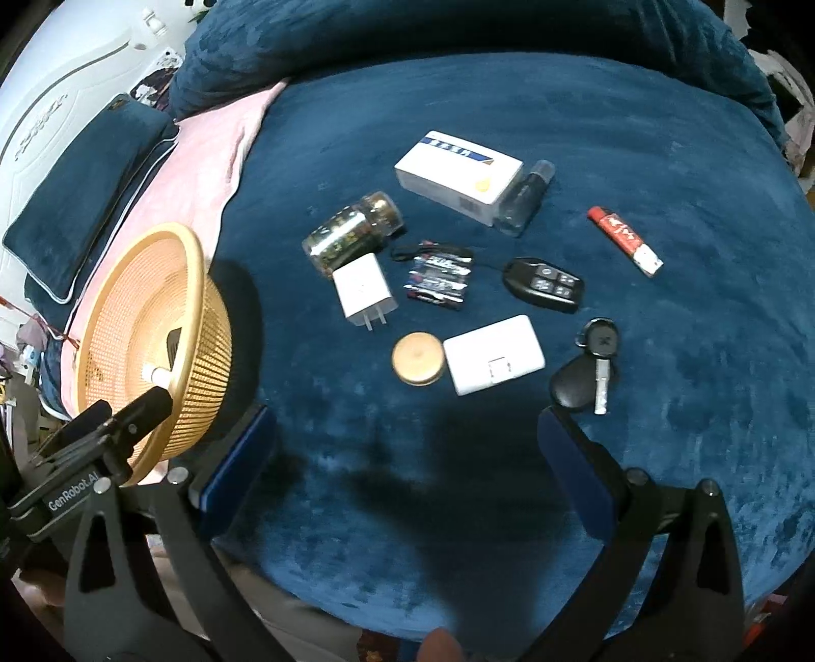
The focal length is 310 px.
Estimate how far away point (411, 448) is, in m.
0.217
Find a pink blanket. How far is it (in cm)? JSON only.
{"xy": [196, 182], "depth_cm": 46.1}
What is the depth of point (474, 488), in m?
0.194
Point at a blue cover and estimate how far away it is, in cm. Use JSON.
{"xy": [408, 511], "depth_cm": 20.0}
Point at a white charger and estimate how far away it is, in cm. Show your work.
Location: (363, 293)
Opposite edges: (349, 262), (375, 318)
Apparent size = sqrt((375 - 349)^2 + (318 - 262)^2) = 62 px
True size: about 5.3 cm
Depth = focal length * true size / apparent size = 310 * 5.3 / 62 = 26.5 cm
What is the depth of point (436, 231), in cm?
27.8
